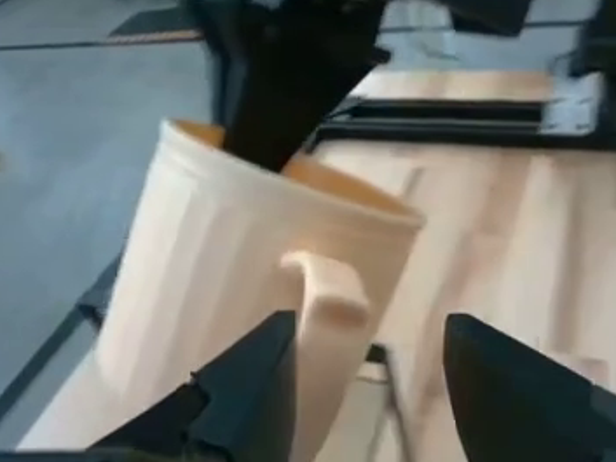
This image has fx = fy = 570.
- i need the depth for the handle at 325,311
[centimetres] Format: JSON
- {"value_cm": 14.5}
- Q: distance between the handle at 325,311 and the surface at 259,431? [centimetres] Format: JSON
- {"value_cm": 7.6}
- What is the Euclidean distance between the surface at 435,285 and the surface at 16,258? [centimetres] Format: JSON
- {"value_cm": 234.3}
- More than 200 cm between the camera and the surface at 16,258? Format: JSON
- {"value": true}
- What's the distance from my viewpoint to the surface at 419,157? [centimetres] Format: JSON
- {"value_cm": 69.2}
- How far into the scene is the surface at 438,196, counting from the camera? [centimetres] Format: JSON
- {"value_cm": 62.9}
